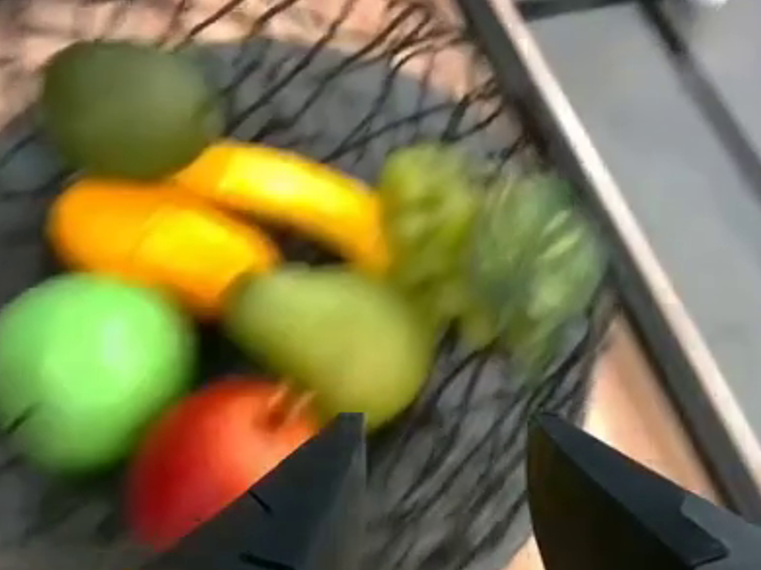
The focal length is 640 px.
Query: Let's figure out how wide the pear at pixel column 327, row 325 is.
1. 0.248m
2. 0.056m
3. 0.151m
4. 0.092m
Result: 2
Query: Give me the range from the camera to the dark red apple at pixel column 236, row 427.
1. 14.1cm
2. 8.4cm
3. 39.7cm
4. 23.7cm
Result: 4
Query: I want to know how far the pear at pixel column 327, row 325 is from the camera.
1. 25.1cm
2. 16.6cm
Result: 1
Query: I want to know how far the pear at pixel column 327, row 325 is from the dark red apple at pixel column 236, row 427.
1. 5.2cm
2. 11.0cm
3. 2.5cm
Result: 1
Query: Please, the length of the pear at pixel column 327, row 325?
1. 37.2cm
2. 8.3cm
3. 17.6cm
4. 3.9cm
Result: 2
